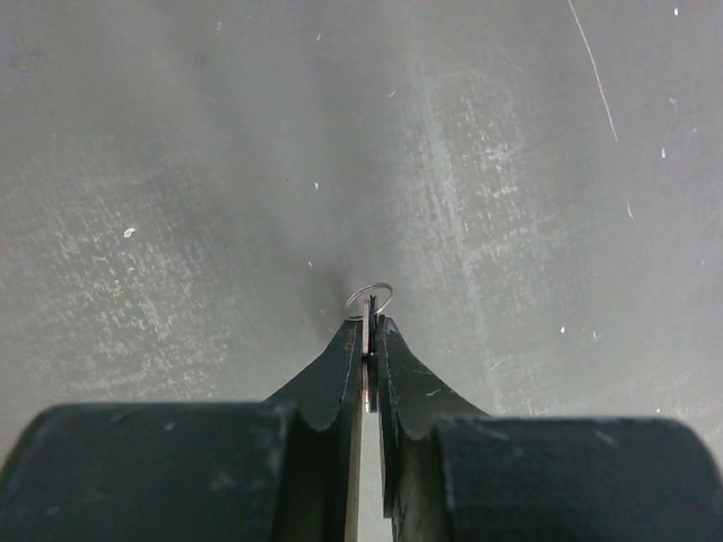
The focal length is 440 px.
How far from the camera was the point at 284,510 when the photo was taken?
1.62 inches

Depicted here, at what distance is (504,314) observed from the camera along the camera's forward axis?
17.7 centimetres

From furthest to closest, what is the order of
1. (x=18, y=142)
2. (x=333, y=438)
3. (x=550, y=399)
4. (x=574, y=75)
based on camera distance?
1. (x=550, y=399)
2. (x=574, y=75)
3. (x=18, y=142)
4. (x=333, y=438)

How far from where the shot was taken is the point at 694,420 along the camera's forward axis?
0.701ft

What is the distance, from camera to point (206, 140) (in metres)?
0.14

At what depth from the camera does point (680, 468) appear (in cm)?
3.1

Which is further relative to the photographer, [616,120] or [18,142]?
[616,120]

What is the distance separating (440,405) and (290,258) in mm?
93

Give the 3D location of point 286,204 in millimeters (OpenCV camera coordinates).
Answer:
(-27, -23, 150)

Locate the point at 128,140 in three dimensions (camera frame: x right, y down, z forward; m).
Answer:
(-0.074, -0.041, 0.136)

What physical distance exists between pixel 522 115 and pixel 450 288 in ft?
0.22

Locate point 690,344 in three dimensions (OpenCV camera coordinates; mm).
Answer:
(147, 33, 199)

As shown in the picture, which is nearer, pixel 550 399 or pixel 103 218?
pixel 103 218

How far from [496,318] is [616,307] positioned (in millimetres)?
54

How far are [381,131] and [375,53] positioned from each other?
0.02 meters

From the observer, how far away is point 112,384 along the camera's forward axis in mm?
159

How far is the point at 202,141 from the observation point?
14.0 cm

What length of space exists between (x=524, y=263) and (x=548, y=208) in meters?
0.02

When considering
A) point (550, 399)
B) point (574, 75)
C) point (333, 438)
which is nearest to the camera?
point (333, 438)

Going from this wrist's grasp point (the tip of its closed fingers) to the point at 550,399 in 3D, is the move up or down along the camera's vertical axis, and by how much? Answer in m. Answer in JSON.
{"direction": "down", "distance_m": 0.037}

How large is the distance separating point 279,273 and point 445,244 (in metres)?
0.06

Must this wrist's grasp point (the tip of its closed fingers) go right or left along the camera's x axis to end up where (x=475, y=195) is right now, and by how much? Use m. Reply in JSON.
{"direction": "right", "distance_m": 0.038}

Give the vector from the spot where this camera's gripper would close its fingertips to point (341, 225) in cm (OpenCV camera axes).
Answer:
(-1.0, -3.5, 0.6)

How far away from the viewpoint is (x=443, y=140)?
152 millimetres

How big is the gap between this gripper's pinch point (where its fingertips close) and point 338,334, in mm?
26

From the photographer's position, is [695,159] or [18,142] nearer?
[18,142]

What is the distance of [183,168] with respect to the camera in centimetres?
14.1
